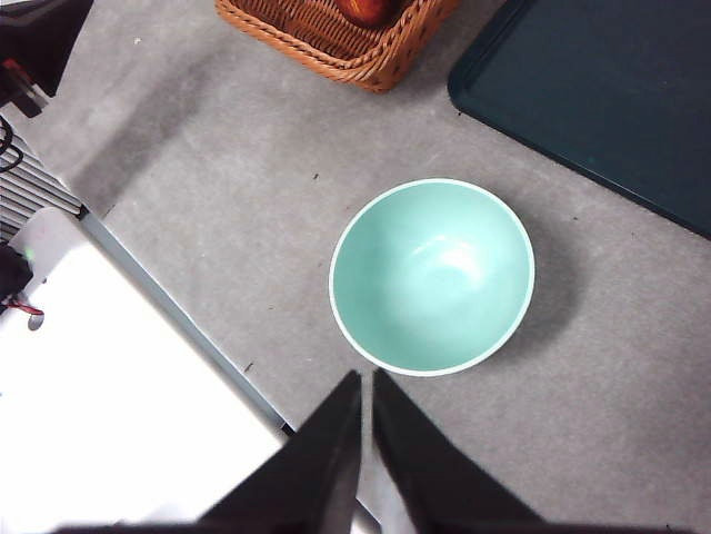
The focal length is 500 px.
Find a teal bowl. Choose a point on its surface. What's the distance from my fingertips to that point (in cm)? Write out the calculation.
Where the fingertips would meet: at (368, 386), depth ≈ 12.3 cm
Teal bowl: at (430, 275), depth ≈ 34.2 cm
Forward = object depth − fingertip depth = 34.2 − 12.3 = 21.9 cm
Right of the fingertips ≈ 4.4 cm
Down from the fingertips ≈ -2.3 cm
Total distance = √(forward² + right² + down²) = √(21.9² + 4.4² + (-2.3)²) = 22.5 cm
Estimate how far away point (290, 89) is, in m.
0.441
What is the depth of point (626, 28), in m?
0.351
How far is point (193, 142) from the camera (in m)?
0.461
